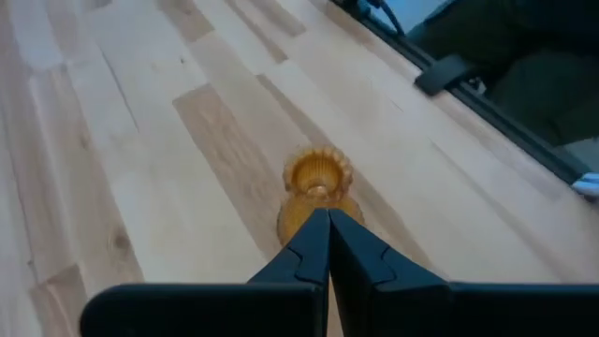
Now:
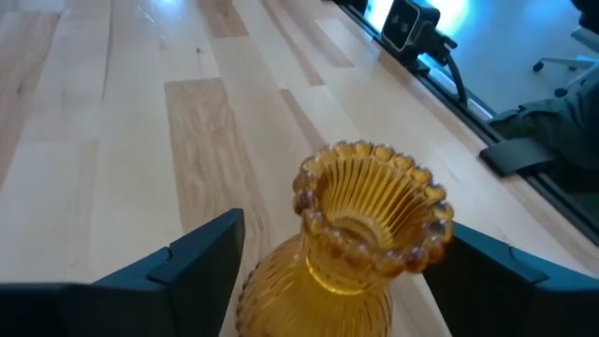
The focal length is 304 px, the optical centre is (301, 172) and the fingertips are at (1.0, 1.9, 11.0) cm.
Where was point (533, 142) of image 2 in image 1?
[457, 57]
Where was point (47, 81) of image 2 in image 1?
[95, 131]
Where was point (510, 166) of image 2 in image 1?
[437, 85]
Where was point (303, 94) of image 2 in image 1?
[274, 73]
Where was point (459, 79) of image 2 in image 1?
[392, 16]
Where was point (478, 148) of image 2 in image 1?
[414, 76]
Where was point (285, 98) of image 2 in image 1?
[262, 82]
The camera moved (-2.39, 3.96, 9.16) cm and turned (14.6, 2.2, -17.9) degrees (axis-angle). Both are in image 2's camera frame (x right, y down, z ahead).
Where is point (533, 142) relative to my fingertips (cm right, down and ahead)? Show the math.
Match in image 1: (457, 57)
Lens distortion: small
Without the rotation = (457, 57) rotated by (-14.6, -2.2, 17.9) degrees = (451, 187)
Shift in x = 451 − 533 = -82 px
Pixels from centre = 451 − 301 = 150 px
Depth = (focal length × move right − pixels from centre × move ahead) / shift = (304 × (-2.39) − 150 × 9.16) / (-82) = (-726.56 − 1374) / (-82) = -2100.56 / (-82) = 25.6 cm
Right of the camera ≈ 19.8 cm
Down from the camera ≈ -2.5 cm
Offset = (right, down, depth) − fingertips = (19.8, -2.5, 25.6) − (1.0, 1.9, 11.0) = (18.8, -4.4, 14.6) cm
Would the fingertips close on that exact spot? no
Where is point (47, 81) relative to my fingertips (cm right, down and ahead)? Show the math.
Match in image 1: (95, 131)
Lens distortion: small
Without the rotation = (95, 131) rotated by (-14.6, -2.2, 17.9) degrees = (95, 144)
Shift in y = 144 − 81 = 63 px
Pixels from centre = 144 − 172 = -28 px
Depth = (focal length × move down − pixels from centre × move ahead) / shift = (304 × 3.96 − (-28) × 9.16) / 63 = (1203.84 − (-256.48)) / 63 = 1460.32 / 63 = 23.2 cm
Right of the camera ≈ -19.7 cm
Down from the camera ≈ -7.0 cm
Offset = (right, down, depth) − fingertips = (-19.7, -7.0, 23.2) − (1.0, 1.9, 11.0) = (-20.7, -8.9, 12.2) cm
Would the fingertips close on that exact spot? no
